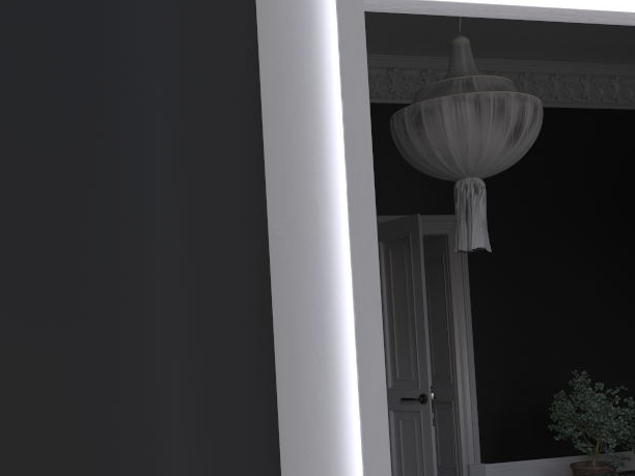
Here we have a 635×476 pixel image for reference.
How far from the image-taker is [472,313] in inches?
324

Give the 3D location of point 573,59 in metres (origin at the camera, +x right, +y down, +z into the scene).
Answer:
(2.30, -1.60, 8.69)

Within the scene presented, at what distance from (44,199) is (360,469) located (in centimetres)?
50

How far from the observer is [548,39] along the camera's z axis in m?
8.09

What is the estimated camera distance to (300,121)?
1.06 metres

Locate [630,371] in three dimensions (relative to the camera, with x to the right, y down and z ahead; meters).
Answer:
(2.89, 1.25, 8.70)

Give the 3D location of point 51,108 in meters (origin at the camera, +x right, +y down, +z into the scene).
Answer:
(-0.32, -0.16, 1.11)

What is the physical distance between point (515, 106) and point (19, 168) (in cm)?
386

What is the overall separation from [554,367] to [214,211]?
7.71 metres

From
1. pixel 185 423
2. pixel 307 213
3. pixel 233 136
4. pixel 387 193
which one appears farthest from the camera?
pixel 387 193

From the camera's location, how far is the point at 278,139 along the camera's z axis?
114cm

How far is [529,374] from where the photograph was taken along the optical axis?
8340 millimetres

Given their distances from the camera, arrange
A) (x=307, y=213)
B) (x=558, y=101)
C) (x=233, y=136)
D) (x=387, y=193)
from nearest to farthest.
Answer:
(x=307, y=213) < (x=233, y=136) < (x=387, y=193) < (x=558, y=101)

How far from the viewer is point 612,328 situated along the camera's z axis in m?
8.69

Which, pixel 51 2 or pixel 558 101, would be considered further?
pixel 558 101

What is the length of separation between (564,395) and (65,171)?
25.9ft

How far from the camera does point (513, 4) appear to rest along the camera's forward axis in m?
1.36

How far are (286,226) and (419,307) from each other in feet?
19.5

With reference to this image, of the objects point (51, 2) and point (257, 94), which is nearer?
point (51, 2)

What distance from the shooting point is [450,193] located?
8.32 meters

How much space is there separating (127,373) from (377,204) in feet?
23.0

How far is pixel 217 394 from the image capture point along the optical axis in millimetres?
1130

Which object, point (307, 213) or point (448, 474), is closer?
point (307, 213)
